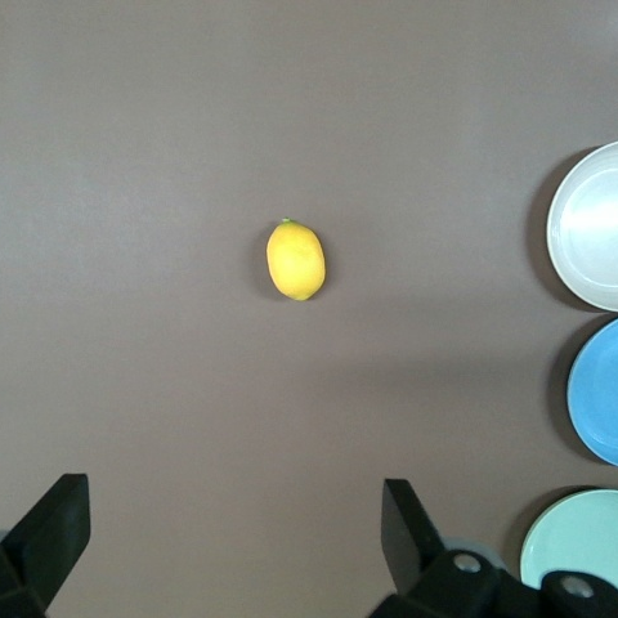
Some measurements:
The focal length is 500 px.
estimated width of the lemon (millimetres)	62
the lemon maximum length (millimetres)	89
